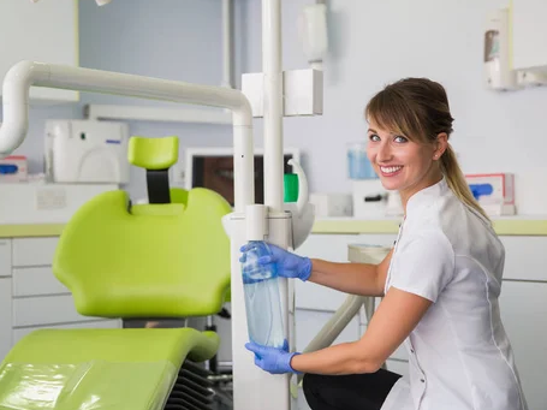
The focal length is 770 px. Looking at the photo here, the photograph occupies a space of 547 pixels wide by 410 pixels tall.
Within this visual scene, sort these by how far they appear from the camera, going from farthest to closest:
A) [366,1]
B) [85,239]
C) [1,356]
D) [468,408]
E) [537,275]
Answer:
1. [366,1]
2. [1,356]
3. [537,275]
4. [85,239]
5. [468,408]

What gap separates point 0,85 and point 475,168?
2.43 m

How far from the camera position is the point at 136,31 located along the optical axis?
4710 mm

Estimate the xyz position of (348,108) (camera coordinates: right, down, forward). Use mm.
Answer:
(420, -542, 4353)

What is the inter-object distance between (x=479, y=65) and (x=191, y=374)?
8.12 ft

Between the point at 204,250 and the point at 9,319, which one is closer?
the point at 204,250

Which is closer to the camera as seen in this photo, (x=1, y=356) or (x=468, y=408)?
(x=468, y=408)

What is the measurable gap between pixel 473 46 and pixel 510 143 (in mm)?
522

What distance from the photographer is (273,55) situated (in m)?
1.66

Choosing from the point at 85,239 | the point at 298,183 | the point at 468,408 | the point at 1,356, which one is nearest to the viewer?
the point at 468,408

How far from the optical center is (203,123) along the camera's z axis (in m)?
4.86

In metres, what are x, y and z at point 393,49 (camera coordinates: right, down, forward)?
(0.64, -0.83, 4.14)

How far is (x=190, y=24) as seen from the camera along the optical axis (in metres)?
4.91

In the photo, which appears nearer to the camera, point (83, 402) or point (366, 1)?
point (83, 402)

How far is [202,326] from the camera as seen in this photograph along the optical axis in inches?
98.2

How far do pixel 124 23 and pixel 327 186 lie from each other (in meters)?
1.59

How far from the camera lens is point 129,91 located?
1.55 m

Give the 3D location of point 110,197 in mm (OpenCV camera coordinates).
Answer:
(-495, -22, 2320)

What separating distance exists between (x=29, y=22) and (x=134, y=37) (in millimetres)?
830

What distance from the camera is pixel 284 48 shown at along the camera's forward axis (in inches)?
182

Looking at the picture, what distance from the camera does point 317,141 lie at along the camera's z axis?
4498 millimetres

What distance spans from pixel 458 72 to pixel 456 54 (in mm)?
96

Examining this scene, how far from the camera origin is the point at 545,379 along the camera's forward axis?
9.44ft
